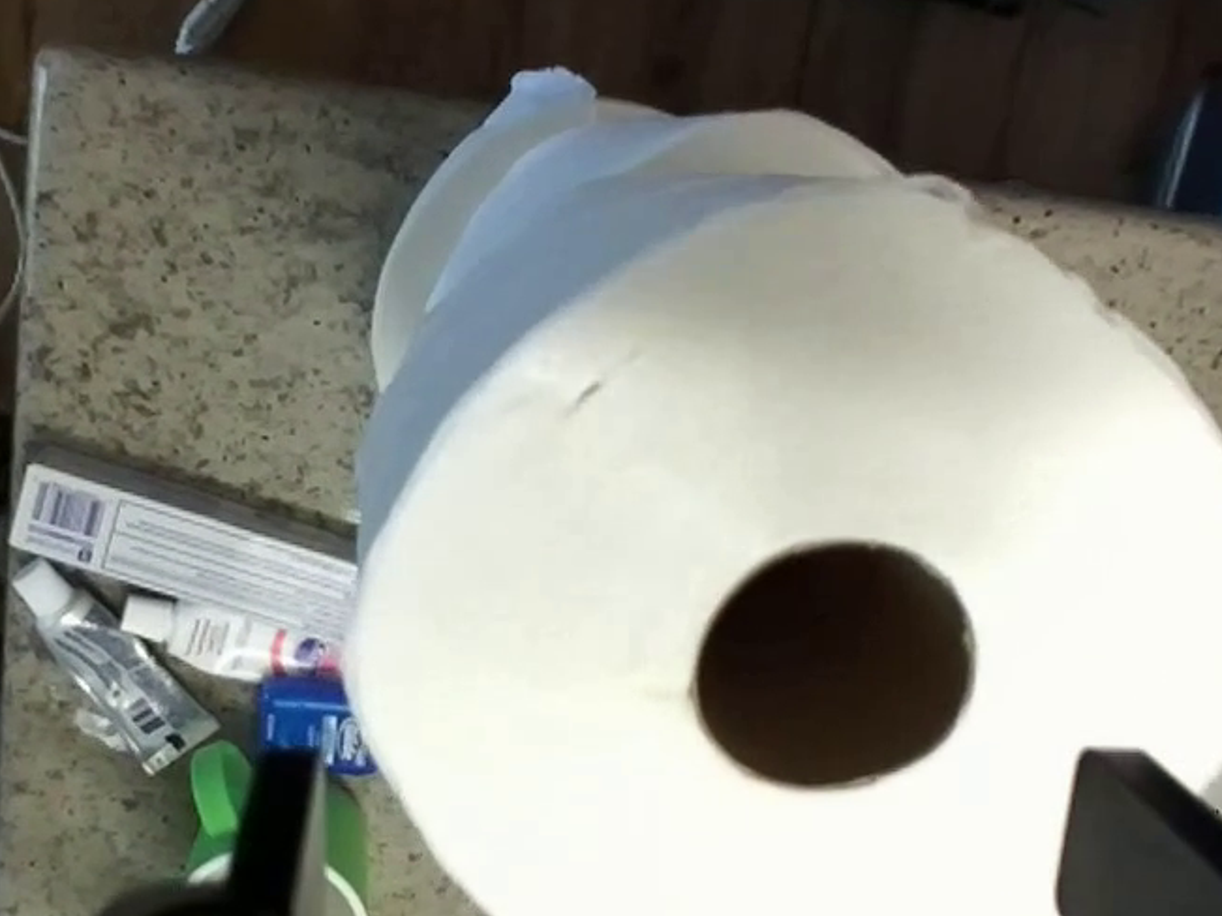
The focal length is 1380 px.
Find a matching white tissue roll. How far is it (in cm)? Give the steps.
Location: (815, 530)
Endpoints: (473, 894), (1079, 282)
Apparent size = √((1079 - 473)² + (894 - 282)²) = 861 px
True size ≈ 12.3 cm
Depth = focal length × true size / apparent size = 1380 × 12.3 / 861 = 19.7 cm
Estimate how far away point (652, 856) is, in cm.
21.7
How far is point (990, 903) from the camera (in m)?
0.223
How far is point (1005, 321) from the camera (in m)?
0.187
